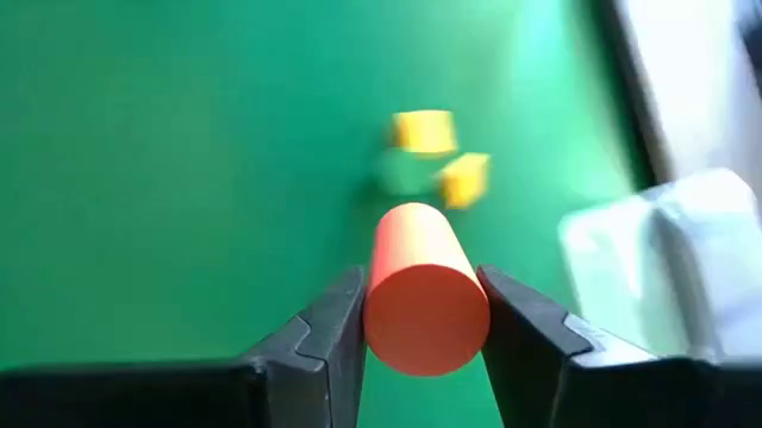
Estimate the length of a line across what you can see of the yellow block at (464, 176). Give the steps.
Physical size ≈ 4.5 cm
Opposite edges: (464, 155), (464, 207)
Apparent size = 207 - 155 = 52 px
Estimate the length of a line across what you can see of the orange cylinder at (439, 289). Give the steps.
Physical size ≈ 2.6 cm
Opposite edges: (368, 289), (482, 289)
Apparent size = 482 - 368 = 114 px
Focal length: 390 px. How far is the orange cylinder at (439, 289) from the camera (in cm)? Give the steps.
Depth = focal length * physical size / apparent size = 390 * 2.6 / 114 = 8.9 cm
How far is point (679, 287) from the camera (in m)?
0.355
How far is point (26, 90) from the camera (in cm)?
22.1
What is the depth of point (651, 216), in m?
0.356
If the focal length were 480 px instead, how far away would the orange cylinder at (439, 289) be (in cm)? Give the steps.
Depth = focal length * physical size / apparent size = 480 * 2.6 / 114 = 10.9 cm
